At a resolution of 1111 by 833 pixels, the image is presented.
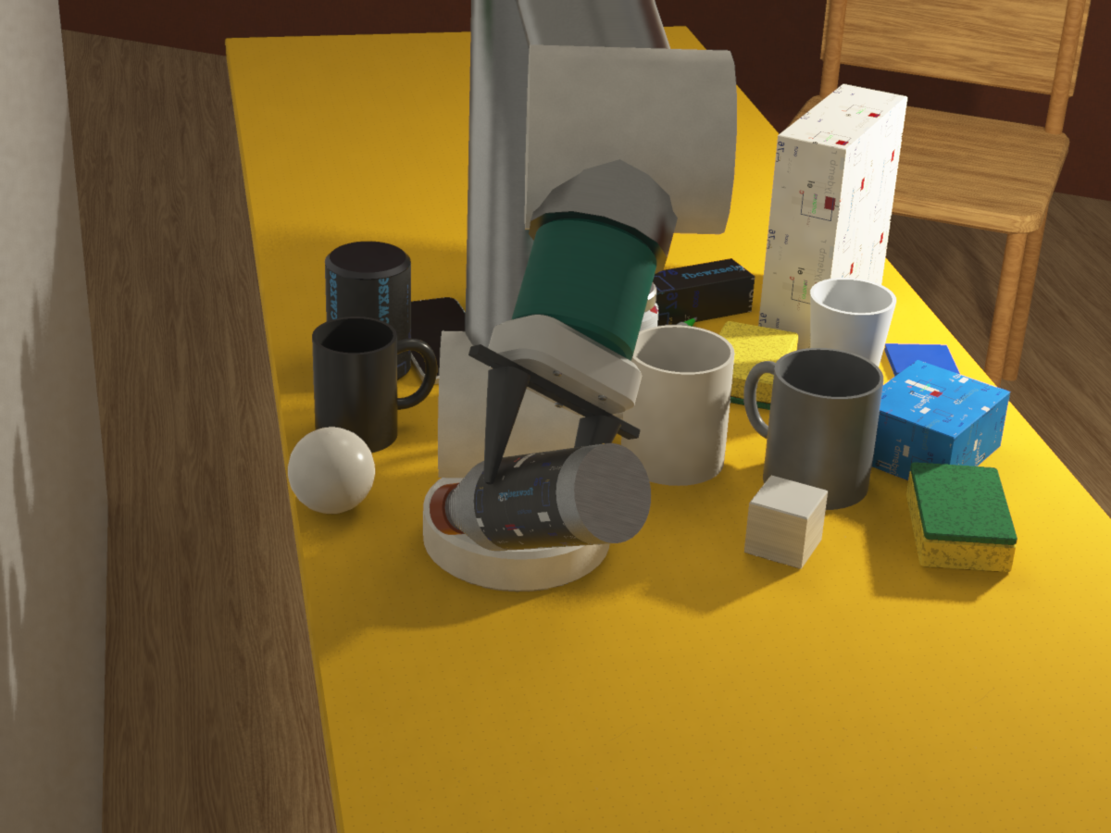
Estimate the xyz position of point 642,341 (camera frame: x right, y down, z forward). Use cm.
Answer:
(7.1, -6.1, 147.7)

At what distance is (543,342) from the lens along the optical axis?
98.8 cm

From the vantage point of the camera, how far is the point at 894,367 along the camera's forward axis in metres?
1.643

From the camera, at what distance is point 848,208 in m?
1.619

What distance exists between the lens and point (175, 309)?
3.328 metres

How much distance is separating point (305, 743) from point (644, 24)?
1406mm

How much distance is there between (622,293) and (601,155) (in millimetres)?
80

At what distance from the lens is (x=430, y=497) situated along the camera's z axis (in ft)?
4.488

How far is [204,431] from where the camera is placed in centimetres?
294.4

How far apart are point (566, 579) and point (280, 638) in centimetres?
121.5

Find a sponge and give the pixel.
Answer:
(960, 517)

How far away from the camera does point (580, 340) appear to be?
3.290ft

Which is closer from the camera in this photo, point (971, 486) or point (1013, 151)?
point (971, 486)

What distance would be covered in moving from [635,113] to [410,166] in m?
1.052

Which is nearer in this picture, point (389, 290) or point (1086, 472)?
point (389, 290)

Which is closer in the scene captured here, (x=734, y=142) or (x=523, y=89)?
(x=734, y=142)

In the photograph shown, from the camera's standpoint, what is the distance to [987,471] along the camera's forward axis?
1.439 m

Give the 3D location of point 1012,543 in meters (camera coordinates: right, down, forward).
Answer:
(0.342, 0.095, 1.356)
